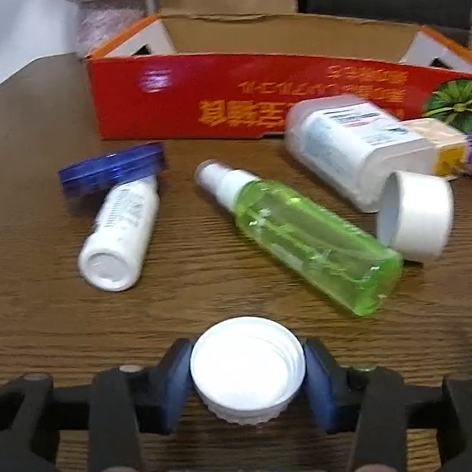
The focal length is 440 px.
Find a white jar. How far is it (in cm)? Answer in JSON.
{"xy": [347, 143], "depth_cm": 24.6}
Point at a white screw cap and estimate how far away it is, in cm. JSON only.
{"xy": [248, 373], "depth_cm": 13.9}
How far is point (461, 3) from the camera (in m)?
0.522
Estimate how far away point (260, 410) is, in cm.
12.9
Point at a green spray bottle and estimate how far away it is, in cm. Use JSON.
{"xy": [311, 237], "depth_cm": 19.5}
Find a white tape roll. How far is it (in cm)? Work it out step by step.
Location: (418, 216)
Opposite edges: (406, 260), (423, 174)
Size in pixels = sqrt((423 - 406)^2 + (260 - 174)^2) = 88 px
Physical size: about 4.2 cm
Distance = focal length * physical size / size in pixels = 440 * 4.2 / 88 = 21.0 cm
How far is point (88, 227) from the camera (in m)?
0.245
